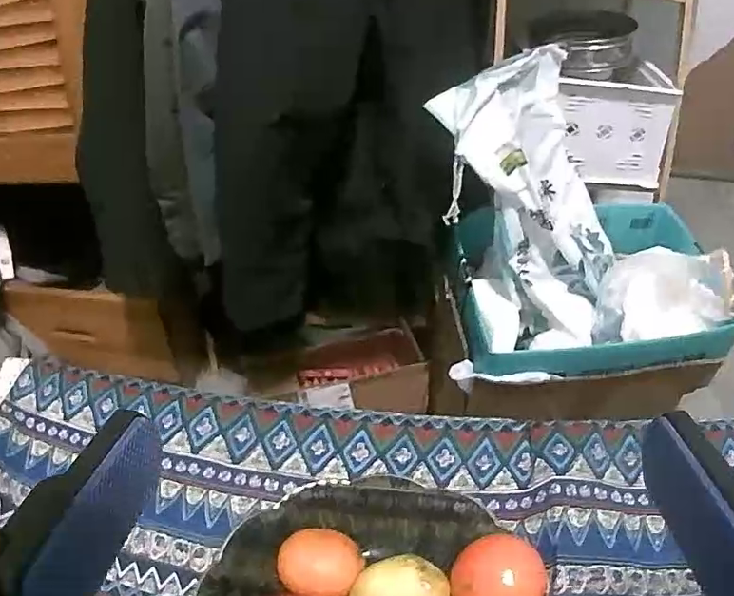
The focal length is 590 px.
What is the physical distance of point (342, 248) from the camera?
2.512ft

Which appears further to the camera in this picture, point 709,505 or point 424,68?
point 424,68

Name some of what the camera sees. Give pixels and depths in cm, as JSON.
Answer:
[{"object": "teal bin", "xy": [601, 351], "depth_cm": 61.7}]

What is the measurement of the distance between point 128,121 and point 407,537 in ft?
1.721

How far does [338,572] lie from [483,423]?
0.200m

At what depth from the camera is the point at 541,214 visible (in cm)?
61.9

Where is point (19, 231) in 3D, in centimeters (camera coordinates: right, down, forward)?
(-65.9, -11.1, 95.9)

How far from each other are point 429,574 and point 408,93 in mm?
491

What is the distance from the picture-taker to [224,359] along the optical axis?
1024 millimetres

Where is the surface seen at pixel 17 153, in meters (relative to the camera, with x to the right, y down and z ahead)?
(-0.519, -0.200, 0.730)

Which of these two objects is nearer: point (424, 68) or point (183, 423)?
point (183, 423)

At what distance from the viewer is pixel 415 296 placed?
3.099 ft

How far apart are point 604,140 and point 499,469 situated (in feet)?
1.785

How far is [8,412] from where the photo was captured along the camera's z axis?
50.3 cm

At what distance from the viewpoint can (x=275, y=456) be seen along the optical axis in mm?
499

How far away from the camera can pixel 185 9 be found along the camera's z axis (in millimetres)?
525

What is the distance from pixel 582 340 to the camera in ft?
2.159
